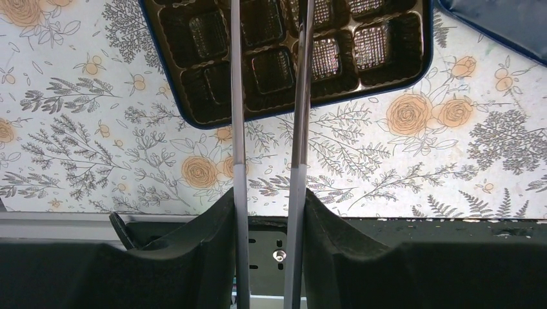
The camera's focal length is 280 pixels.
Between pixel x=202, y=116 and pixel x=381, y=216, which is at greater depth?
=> pixel x=381, y=216
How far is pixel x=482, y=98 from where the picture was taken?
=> roughly 24.2 cm
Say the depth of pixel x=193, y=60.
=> roughly 20.2 cm
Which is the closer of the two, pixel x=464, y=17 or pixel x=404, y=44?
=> pixel x=404, y=44
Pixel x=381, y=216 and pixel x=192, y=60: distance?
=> roughly 24.1 cm
